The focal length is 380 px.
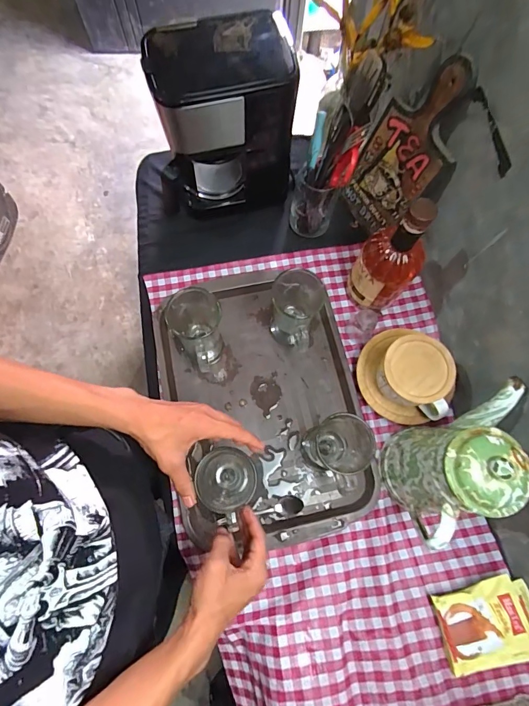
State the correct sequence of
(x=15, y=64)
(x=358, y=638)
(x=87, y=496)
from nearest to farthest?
(x=87, y=496) < (x=358, y=638) < (x=15, y=64)

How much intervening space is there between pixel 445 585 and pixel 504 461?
246mm

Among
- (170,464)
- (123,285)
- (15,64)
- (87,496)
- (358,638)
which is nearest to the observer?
(87,496)

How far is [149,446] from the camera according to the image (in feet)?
1.337

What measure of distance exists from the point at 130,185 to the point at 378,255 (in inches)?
47.63

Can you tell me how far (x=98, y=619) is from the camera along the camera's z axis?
0.331 meters

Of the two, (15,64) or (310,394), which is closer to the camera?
(310,394)

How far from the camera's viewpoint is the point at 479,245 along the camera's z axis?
518 millimetres

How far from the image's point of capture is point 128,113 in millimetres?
1573

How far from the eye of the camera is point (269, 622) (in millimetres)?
513

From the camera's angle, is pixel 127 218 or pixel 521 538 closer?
pixel 521 538

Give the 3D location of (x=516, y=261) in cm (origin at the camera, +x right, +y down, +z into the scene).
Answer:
(30.2, -10.9, 45.8)

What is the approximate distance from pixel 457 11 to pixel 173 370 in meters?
0.637

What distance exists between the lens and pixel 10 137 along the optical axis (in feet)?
4.756

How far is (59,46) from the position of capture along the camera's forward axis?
1.545 metres

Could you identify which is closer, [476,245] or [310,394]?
[476,245]

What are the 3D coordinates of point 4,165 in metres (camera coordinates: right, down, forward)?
(-0.964, -0.694, 1.415)

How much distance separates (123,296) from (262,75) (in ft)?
3.358

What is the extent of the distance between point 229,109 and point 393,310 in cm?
40.7

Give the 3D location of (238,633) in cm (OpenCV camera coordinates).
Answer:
(-3.7, 39.7, 54.1)

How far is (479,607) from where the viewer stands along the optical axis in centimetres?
49.7

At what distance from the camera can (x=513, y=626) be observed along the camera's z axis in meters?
0.491

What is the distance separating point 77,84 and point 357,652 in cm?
197.4
